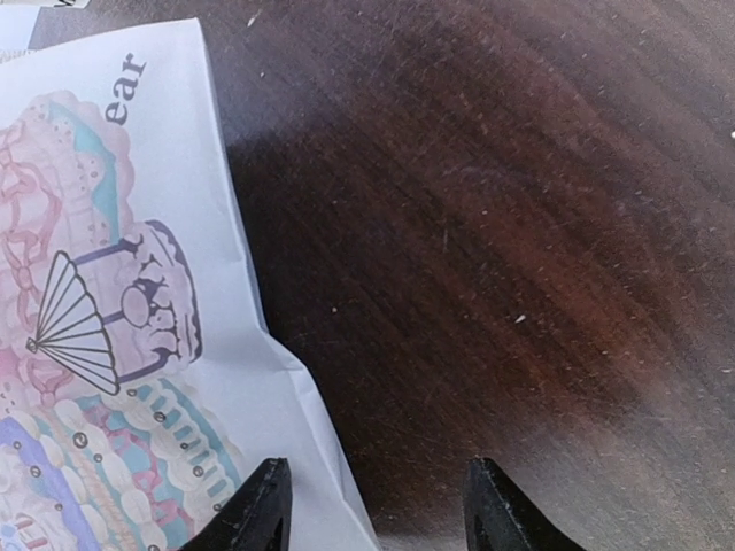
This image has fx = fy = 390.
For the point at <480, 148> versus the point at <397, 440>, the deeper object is the point at <397, 440>.
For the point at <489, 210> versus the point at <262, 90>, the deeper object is the point at <262, 90>.
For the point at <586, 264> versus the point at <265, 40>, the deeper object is the point at <265, 40>.
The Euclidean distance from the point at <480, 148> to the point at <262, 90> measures 9.2cm.
